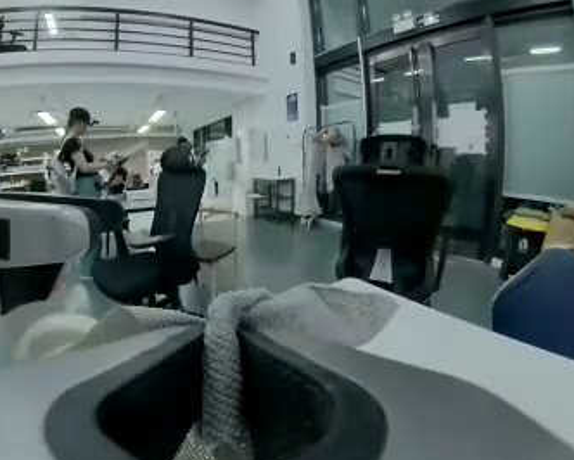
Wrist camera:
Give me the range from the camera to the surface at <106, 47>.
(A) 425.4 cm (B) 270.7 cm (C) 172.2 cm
(B) 270.7 cm
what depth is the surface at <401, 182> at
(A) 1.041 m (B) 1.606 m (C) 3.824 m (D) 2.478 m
(A) 1.041 m
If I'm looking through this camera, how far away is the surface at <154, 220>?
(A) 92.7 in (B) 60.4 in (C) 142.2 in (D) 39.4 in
(B) 60.4 in
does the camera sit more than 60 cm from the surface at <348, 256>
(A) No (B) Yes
(B) Yes
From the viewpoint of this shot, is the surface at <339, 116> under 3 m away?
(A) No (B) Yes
(A) No
